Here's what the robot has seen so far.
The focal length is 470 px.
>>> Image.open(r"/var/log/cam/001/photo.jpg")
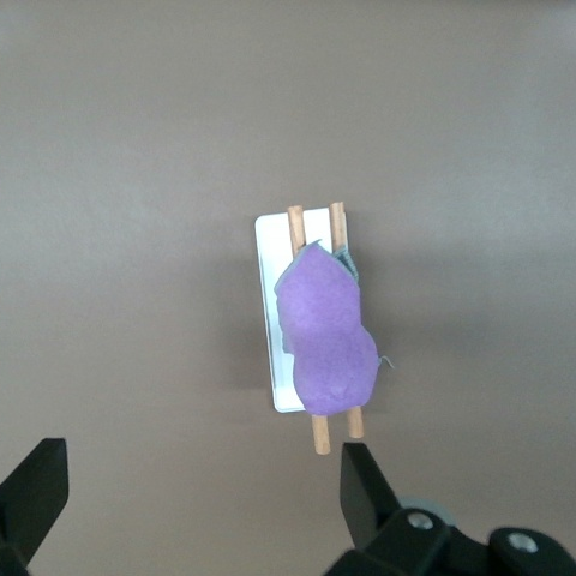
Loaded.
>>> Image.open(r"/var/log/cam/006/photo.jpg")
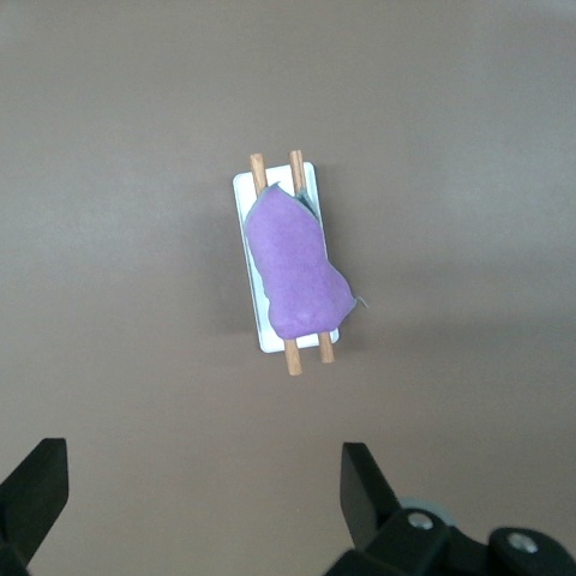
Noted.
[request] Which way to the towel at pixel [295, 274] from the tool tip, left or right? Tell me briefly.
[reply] Easy: right.
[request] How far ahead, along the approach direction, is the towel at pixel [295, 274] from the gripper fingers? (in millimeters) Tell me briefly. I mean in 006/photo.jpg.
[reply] Looks like 341 mm.
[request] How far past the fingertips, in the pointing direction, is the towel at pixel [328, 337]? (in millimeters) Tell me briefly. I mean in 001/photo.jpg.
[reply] Close to 278 mm.
